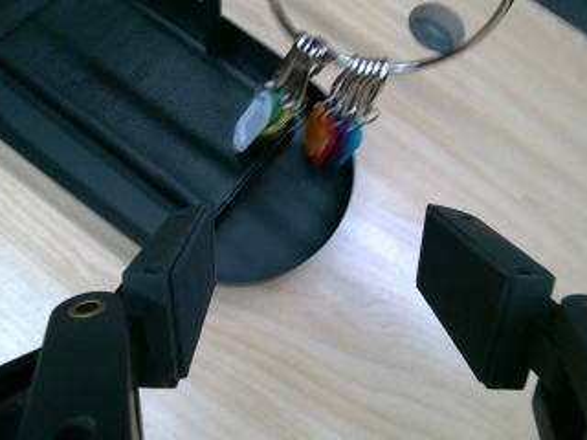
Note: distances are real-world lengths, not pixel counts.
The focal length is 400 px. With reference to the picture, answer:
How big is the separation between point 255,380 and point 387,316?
0.312 ft

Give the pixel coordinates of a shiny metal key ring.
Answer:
(393, 41)

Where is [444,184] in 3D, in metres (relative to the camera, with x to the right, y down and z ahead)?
(0.112, -0.027, 0.298)

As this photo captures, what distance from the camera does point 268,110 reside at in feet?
0.76

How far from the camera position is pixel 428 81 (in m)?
0.32

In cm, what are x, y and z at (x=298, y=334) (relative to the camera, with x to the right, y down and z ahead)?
(0.3, 7.3, 25.5)

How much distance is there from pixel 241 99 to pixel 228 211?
0.08m

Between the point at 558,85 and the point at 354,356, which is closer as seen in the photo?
the point at 354,356

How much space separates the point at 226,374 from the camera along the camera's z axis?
0.796 ft

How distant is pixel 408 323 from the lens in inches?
10.53

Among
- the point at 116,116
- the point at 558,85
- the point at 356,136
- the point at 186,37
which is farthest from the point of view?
the point at 558,85

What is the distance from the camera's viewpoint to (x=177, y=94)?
0.901ft

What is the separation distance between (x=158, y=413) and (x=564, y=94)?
15.35 inches

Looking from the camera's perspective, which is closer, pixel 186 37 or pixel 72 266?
pixel 72 266

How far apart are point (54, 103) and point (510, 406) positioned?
359mm

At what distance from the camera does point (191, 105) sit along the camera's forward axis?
27.4cm

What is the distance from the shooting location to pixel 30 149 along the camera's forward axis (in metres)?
0.26

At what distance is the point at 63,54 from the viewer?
0.27 m
